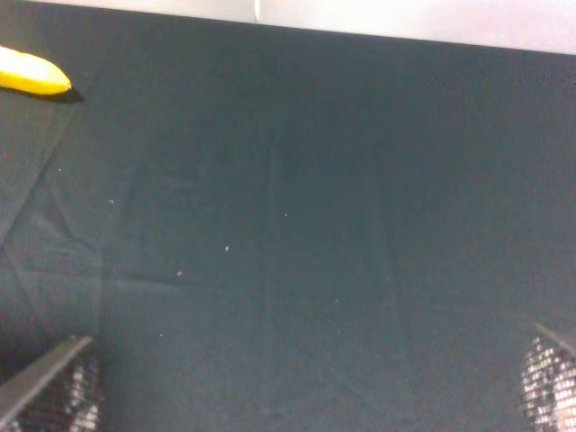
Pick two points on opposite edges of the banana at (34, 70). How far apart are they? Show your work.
Actual size: about 3.6 cm
Endpoints: (29, 92), (38, 56)
Size in pixels = sqrt((38 - 29)^2 + (92 - 56)^2) = 37 px
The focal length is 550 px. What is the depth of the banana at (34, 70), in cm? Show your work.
Distance = focal length * actual size / size in pixels = 550 * 3.6 / 37 = 53.5 cm
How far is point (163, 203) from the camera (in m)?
0.468
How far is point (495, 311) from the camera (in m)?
0.425
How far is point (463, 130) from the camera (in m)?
0.559
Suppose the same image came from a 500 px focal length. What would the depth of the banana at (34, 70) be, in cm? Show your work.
Distance = focal length * actual size / size in pixels = 500 * 3.6 / 37 = 48.6 cm
